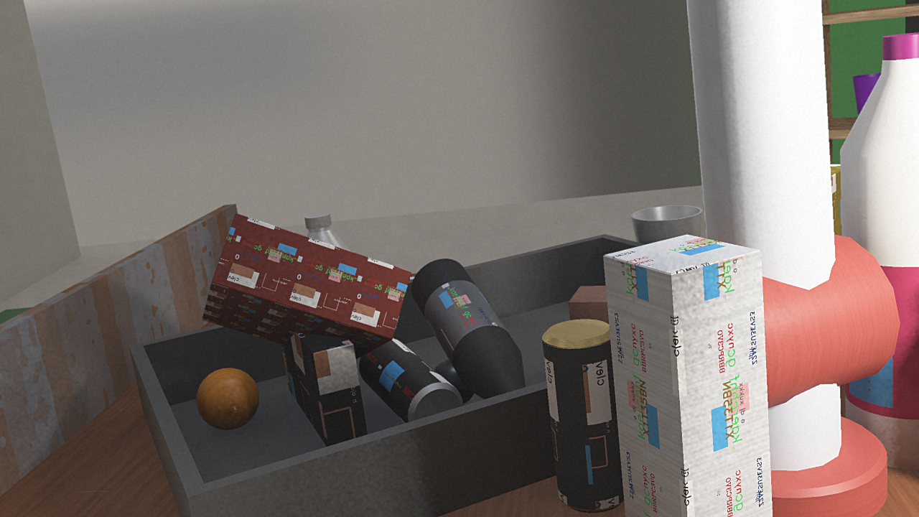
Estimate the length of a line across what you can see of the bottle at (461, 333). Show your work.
Physical size ~ 5.7 cm
Edges: (441, 345), (494, 314)
Size in pixels = sqrt((494 - 441)**2 + (345 - 314)**2) = 61 px
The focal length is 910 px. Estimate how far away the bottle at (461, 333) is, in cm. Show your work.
Depth = focal length * physical size / size in pixels = 910 * 5.7 / 61 = 85.0 cm
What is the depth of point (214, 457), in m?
0.83
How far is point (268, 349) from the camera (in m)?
1.01
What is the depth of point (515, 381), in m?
0.79
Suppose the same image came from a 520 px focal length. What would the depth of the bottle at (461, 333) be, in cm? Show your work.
Depth = focal length * physical size / size in pixels = 520 * 5.7 / 61 = 48.6 cm
